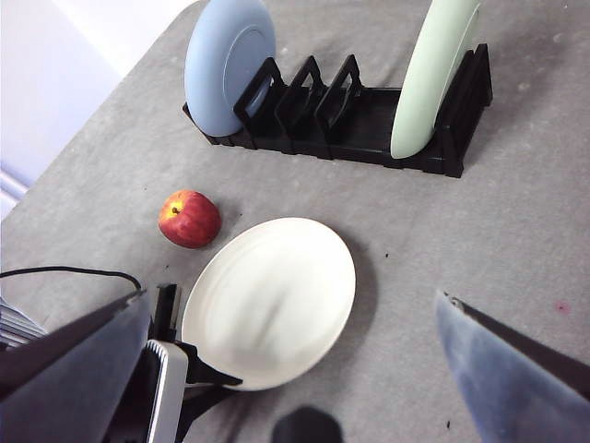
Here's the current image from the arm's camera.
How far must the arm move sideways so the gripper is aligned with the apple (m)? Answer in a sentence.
The lateral offset of the apple from the gripper fingertips is 0.137 m to the left.
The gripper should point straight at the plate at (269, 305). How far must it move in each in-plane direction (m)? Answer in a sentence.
Lining the jaws up with the plate at (269, 305) requires a translation of 0.036 m to the left and 0.181 m down.
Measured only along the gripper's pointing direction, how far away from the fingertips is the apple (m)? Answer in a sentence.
For the fingertips to be even with the apple, the arm must advance 0.358 m.
